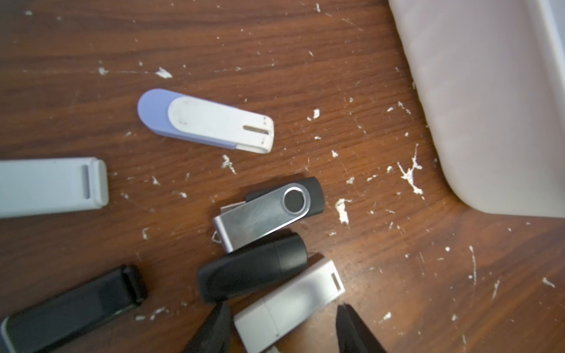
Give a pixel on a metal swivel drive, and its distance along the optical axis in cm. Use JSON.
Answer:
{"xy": [268, 212], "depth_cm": 9.6}

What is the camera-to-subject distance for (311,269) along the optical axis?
104 millimetres

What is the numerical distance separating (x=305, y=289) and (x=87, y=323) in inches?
3.46

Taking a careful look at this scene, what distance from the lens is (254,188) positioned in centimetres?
10.7

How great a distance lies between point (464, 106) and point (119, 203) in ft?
0.60

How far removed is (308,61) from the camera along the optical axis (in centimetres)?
12.9

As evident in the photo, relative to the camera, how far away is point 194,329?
8.9 cm

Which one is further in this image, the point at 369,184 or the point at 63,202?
the point at 369,184

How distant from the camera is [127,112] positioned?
0.317ft

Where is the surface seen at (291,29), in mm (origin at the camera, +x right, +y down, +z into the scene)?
(5, -83, 129)

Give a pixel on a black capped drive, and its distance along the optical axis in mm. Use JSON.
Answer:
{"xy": [251, 272], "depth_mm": 90}

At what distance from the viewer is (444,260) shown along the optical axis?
0.14m

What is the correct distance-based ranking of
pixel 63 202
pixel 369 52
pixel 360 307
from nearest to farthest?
pixel 63 202, pixel 360 307, pixel 369 52

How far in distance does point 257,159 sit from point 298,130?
2.9cm

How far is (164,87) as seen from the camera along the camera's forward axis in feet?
0.34

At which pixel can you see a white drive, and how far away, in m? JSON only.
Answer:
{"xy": [289, 303], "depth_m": 0.097}

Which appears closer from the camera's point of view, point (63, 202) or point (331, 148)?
point (63, 202)

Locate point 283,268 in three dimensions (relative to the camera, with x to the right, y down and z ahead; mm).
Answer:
(1, 41, 94)

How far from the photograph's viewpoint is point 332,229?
4.58 inches

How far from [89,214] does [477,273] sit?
0.787 ft
